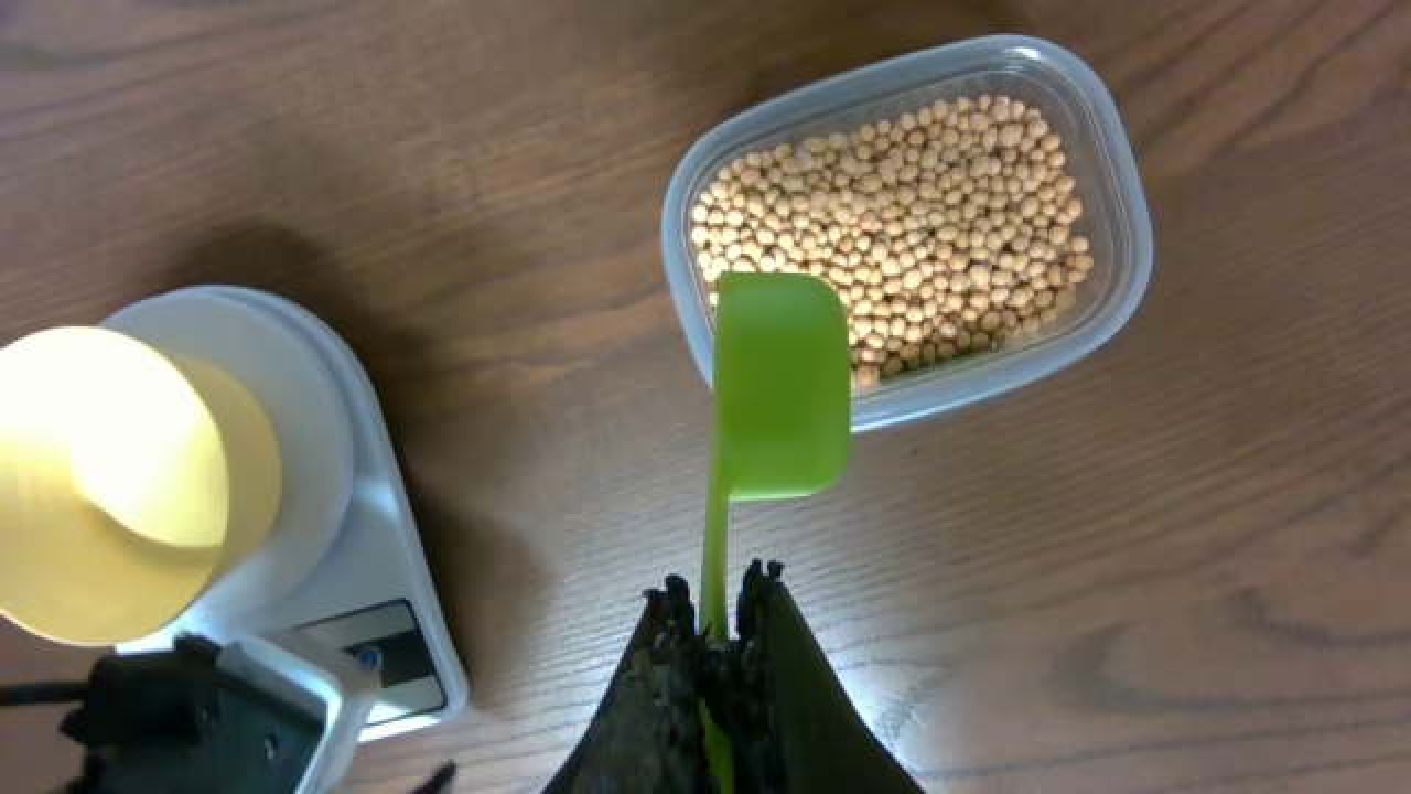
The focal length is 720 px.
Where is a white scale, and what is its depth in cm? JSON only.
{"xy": [331, 583], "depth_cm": 31.9}
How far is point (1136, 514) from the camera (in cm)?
31.0
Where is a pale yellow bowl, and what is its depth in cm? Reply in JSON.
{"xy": [139, 448], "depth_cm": 30.3}
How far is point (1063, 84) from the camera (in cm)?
24.2
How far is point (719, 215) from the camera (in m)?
0.260
